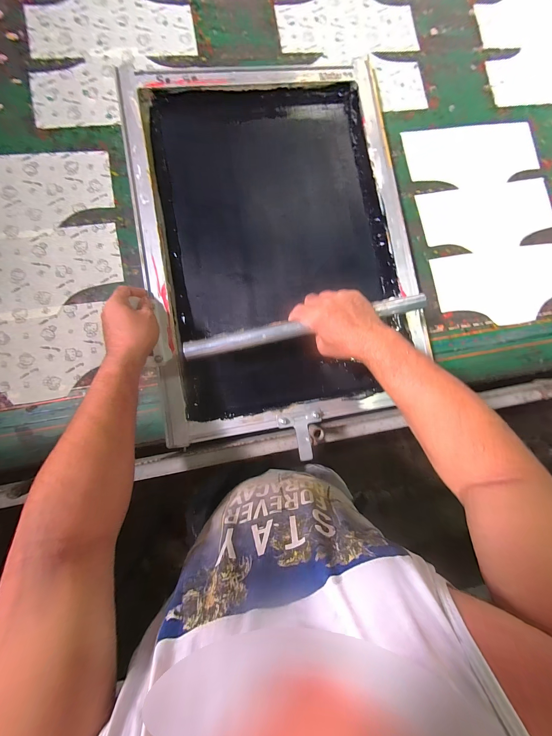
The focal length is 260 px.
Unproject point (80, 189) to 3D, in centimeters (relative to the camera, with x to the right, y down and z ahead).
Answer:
(-38.9, -35.7, 51.9)

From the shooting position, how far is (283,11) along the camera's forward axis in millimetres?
604

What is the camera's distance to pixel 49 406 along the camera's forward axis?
48.1cm

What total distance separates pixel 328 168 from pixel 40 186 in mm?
591

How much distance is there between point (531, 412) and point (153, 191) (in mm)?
2026

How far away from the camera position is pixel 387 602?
194 mm

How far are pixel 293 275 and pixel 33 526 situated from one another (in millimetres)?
521

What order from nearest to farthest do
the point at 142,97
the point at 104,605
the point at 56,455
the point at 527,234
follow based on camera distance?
1. the point at 104,605
2. the point at 56,455
3. the point at 142,97
4. the point at 527,234

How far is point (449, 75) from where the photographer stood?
630 millimetres

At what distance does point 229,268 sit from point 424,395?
0.423m

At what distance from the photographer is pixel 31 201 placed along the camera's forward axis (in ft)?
1.672

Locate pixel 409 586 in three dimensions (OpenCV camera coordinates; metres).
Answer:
(0.103, 0.169, 0.201)

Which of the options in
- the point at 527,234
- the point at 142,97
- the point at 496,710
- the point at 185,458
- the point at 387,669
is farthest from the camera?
the point at 527,234

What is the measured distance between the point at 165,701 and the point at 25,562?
6.88 inches

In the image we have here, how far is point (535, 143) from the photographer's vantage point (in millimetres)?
636

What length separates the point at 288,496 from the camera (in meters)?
0.381

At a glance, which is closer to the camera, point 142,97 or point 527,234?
point 142,97

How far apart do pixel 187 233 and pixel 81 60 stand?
441mm

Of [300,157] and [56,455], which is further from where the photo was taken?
[300,157]

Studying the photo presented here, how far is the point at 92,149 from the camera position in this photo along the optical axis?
0.527 m

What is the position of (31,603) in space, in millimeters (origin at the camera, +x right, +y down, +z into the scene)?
(-198, 190, 211)

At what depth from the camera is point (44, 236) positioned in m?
0.504

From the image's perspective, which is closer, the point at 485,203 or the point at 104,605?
the point at 104,605
